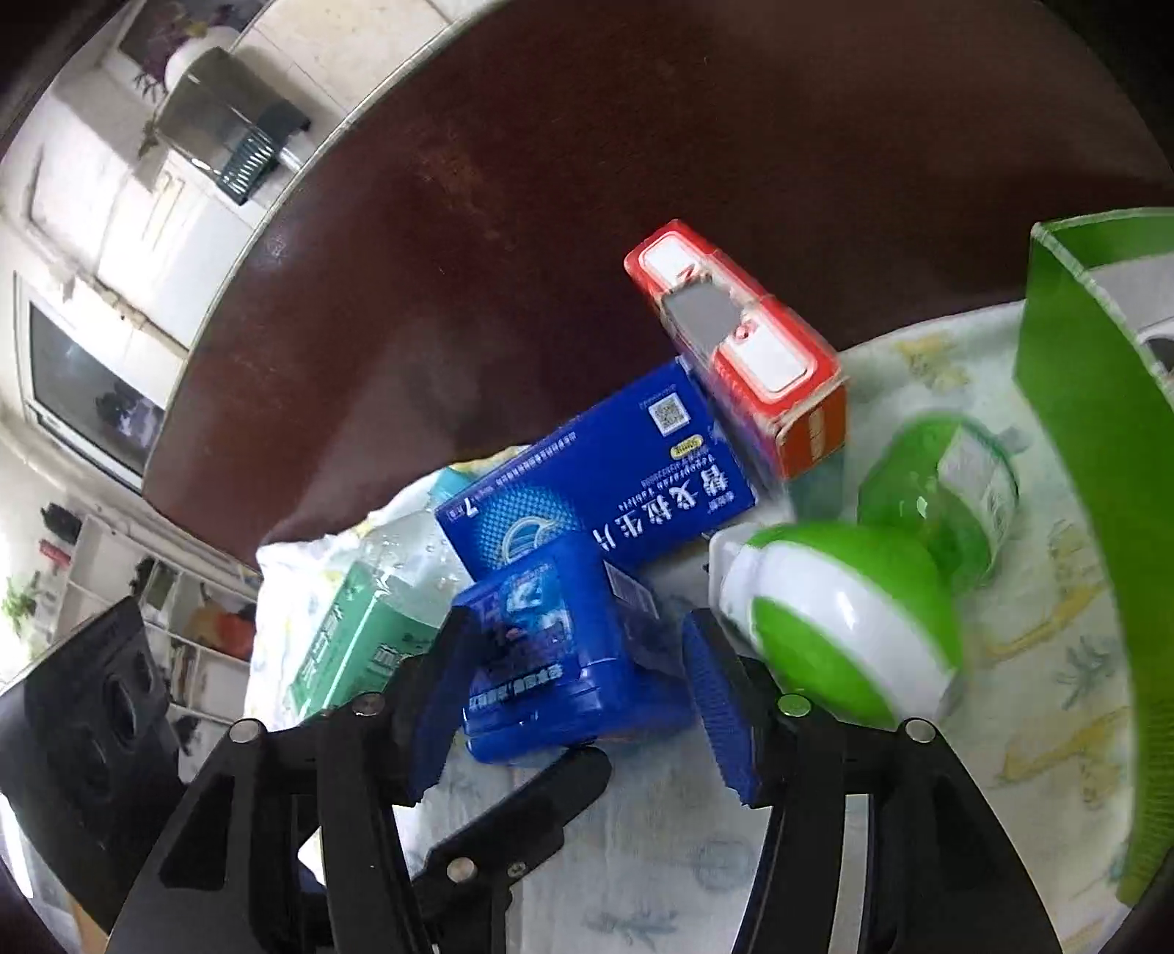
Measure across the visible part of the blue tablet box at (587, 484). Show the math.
Actual size ≈ 5.4 cm
Endpoints: (555, 431), (637, 567)
Size in the image = √((637 − 555)² + (567 − 431)²) = 159 px
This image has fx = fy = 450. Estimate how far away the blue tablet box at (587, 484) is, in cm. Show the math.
Depth = focal length × actual size / size in the image = 450 × 5.4 / 159 = 15.3 cm
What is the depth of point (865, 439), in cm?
14.5
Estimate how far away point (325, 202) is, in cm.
11.1
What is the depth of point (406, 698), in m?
0.075
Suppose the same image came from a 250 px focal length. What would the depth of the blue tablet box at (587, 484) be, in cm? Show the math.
Depth = focal length × actual size / size in the image = 250 × 5.4 / 159 = 8.5 cm
